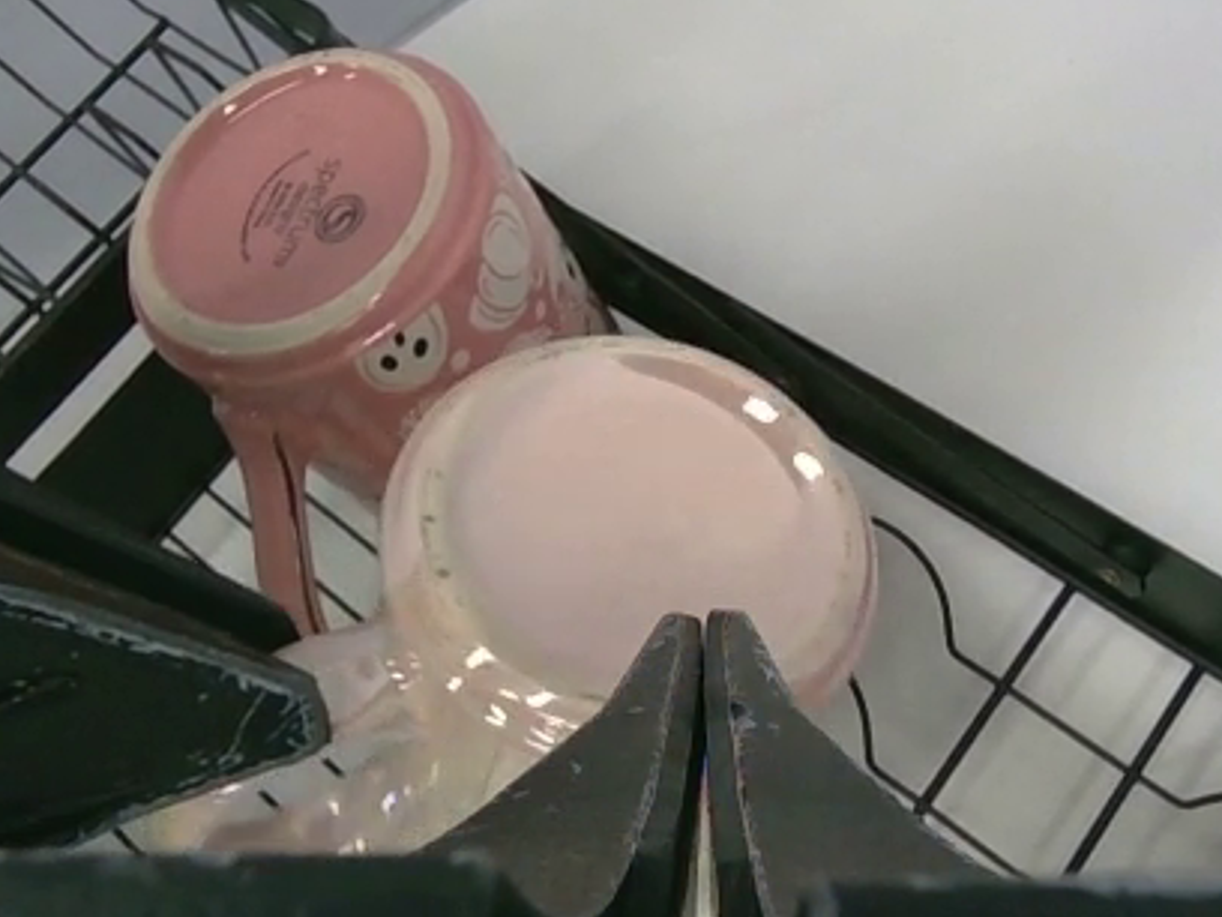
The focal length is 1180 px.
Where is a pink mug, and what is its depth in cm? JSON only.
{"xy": [345, 250], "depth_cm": 23.8}
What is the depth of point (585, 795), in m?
0.089
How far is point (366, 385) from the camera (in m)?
0.239
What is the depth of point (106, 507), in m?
0.346
